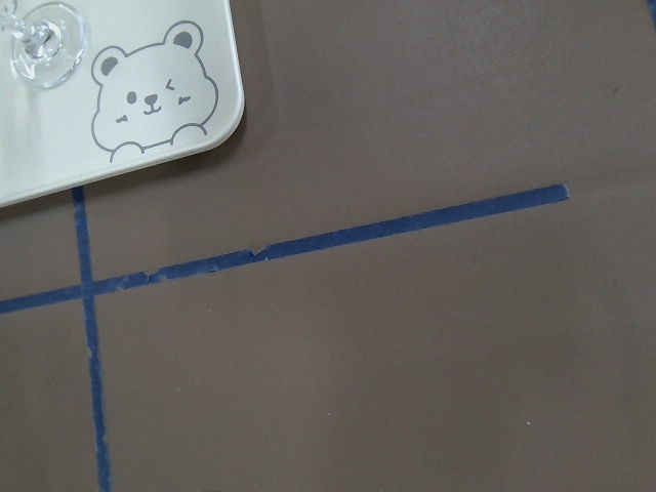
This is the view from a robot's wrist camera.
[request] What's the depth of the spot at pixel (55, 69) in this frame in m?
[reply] About 0.368 meters
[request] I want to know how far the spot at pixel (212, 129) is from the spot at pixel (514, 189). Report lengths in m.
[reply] About 0.202 meters
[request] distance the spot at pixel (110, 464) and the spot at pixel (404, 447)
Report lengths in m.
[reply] About 0.203 meters
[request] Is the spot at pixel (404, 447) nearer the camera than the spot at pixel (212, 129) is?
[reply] Yes
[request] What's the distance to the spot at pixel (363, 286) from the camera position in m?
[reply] About 0.298 meters
